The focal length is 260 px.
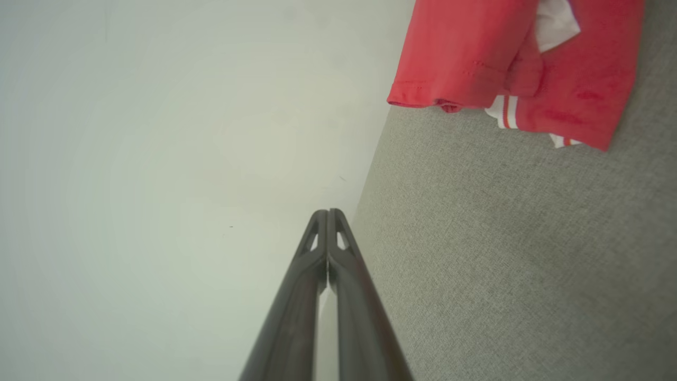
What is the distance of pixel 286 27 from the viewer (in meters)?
0.484

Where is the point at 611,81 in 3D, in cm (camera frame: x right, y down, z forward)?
(14.1, -6.7, 12.6)

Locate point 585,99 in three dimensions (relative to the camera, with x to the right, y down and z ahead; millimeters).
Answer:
(136, -62, 137)

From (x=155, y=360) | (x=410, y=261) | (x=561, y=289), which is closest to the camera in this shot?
(x=561, y=289)

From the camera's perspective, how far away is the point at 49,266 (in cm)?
62.6

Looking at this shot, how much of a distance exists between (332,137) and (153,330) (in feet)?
2.517

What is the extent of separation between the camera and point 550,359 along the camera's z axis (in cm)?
13.2

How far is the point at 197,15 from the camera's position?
0.468 metres

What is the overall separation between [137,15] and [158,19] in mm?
39

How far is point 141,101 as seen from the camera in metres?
0.521

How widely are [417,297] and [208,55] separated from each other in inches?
22.02

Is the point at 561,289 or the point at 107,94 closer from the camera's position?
the point at 561,289

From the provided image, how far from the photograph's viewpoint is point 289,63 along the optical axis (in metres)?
0.509

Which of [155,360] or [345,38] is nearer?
[345,38]

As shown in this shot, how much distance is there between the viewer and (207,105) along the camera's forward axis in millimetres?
530

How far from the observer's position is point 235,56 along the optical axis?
49.9 cm

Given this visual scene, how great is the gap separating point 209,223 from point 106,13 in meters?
0.451

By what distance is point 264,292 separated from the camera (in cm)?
73.1

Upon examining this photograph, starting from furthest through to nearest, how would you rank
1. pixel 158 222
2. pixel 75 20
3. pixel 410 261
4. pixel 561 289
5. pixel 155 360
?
pixel 155 360 → pixel 158 222 → pixel 75 20 → pixel 410 261 → pixel 561 289

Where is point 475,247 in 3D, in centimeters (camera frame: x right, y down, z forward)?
(10.2, 2.7, 19.3)

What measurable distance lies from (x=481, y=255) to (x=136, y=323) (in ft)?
3.068

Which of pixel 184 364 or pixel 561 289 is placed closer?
pixel 561 289

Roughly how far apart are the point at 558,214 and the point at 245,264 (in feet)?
2.216
